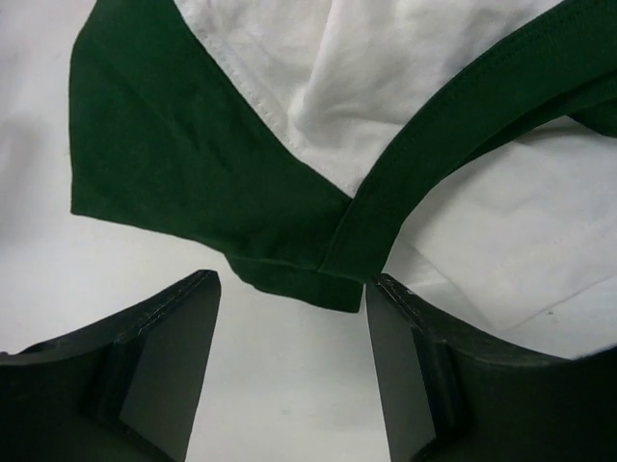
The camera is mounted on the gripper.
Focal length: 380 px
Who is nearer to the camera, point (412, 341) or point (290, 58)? Point (412, 341)
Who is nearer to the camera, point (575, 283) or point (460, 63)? Point (460, 63)
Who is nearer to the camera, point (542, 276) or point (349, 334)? Point (542, 276)
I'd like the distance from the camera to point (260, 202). Approximately 16.5 cm
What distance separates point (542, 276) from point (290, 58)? Approximately 13.8 cm
